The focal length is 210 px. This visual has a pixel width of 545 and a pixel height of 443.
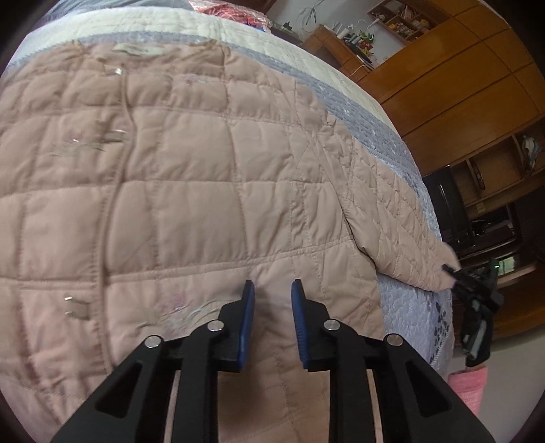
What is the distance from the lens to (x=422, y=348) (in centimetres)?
26.4

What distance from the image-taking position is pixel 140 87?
109 millimetres

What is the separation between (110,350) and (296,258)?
4.93 inches

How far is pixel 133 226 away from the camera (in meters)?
0.091

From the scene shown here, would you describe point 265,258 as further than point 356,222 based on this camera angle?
No

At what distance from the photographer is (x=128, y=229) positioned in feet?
0.291

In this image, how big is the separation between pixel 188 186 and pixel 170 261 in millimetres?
45

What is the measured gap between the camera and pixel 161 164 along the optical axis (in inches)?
4.24

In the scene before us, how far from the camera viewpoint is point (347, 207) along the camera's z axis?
0.187 m

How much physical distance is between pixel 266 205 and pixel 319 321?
84 mm

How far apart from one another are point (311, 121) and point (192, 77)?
0.132 metres

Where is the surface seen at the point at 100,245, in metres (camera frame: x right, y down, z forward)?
(-0.085, 0.007, 0.078)

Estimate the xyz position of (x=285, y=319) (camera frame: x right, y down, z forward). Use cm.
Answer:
(0.8, 5.3, 12.0)

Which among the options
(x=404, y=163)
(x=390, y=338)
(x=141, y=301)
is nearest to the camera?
(x=390, y=338)

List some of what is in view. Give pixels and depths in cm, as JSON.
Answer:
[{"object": "bed", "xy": [391, 132], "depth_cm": 49.1}]

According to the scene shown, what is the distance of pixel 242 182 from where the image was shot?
13.5 cm

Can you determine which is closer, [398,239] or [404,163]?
[398,239]

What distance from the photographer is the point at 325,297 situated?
0.466 feet
